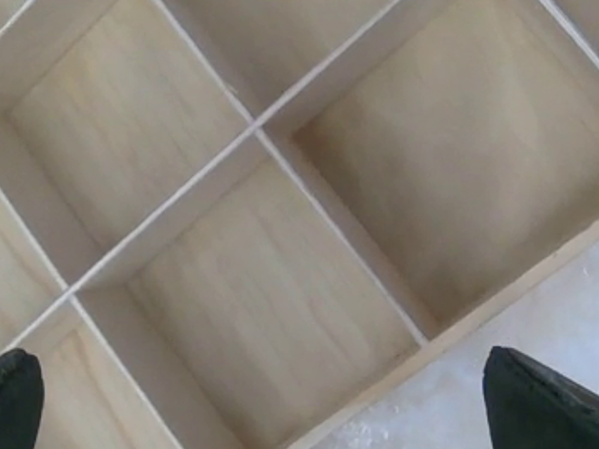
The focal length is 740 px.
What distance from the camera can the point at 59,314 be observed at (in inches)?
13.28

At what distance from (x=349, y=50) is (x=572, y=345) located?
0.499 ft

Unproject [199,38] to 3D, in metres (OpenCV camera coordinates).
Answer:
(-0.042, -0.078, 0.315)

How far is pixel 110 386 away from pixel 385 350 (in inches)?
5.56

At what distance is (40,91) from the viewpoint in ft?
1.24

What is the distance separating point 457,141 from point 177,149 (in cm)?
13.1

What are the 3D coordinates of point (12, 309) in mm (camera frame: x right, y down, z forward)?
(-151, 45, 383)

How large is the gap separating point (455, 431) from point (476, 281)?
0.07 meters

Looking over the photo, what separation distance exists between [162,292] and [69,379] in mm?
71

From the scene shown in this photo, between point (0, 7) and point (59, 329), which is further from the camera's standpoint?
point (0, 7)

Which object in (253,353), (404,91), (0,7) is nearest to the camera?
(404,91)

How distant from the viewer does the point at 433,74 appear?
322 millimetres

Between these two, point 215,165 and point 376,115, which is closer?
point 215,165

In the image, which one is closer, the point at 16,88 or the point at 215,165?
the point at 215,165

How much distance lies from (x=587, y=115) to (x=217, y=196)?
16.2 centimetres

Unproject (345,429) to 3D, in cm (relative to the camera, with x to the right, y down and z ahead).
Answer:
(2.1, 9.4, 33.6)

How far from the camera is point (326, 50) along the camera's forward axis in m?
0.33

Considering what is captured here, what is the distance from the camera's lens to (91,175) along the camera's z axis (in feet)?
1.22

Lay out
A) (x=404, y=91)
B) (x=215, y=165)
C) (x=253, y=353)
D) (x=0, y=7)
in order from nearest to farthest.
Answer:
(x=215, y=165) < (x=404, y=91) < (x=253, y=353) < (x=0, y=7)

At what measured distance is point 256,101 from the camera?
0.34m

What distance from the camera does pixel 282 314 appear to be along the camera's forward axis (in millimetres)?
343

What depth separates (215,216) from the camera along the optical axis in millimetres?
352

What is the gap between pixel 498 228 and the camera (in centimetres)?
31.5
